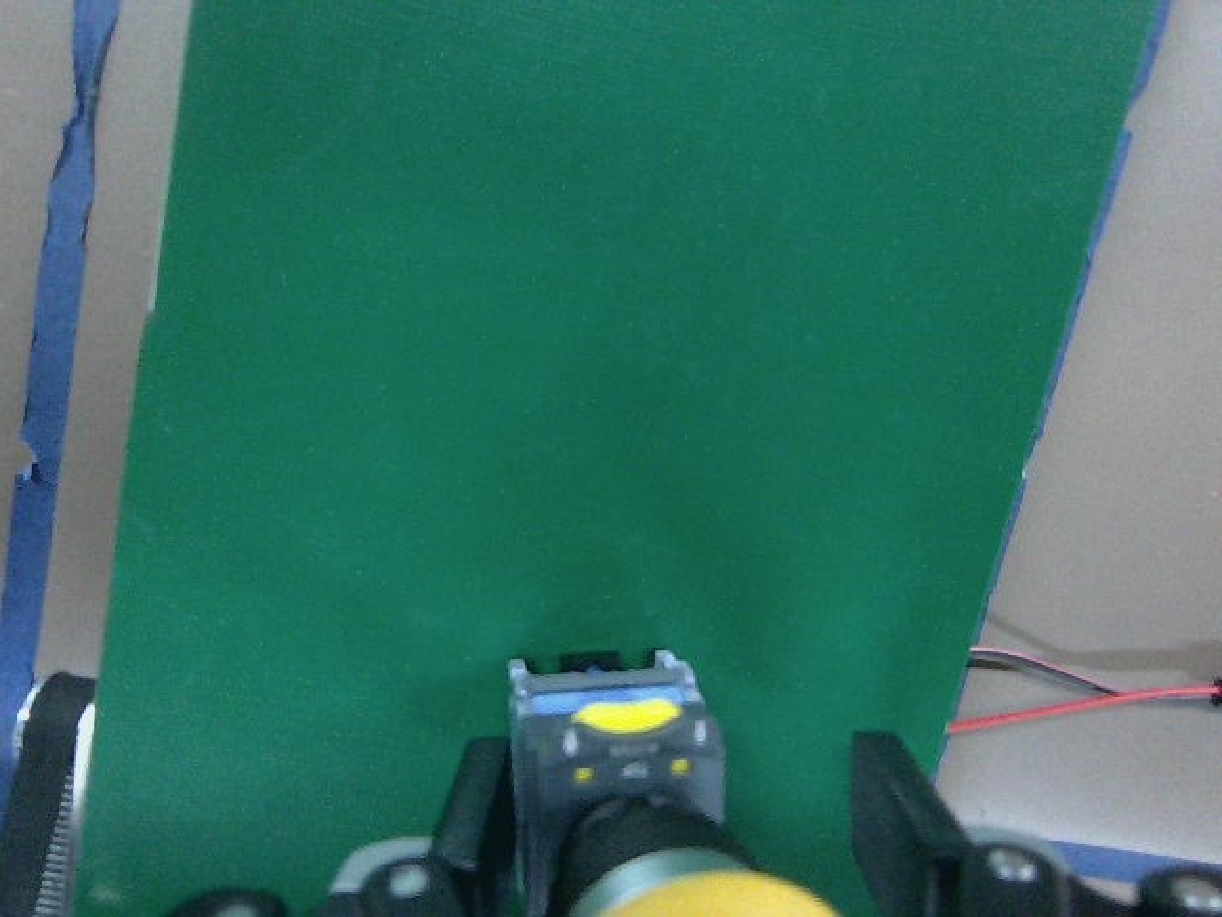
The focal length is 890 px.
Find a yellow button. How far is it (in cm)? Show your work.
Position in the image: (631, 717)
Endpoints: (571, 721), (680, 714)
Apparent span = √((680 − 571)² + (721 − 714)²) = 109 px
Real span ≈ 1.7 cm
Distance = focal length × real span / apparent span = 890 × 1.7 / 109 = 13.9 cm
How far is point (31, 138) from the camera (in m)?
0.200
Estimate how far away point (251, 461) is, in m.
0.145
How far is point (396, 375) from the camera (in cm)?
14.5
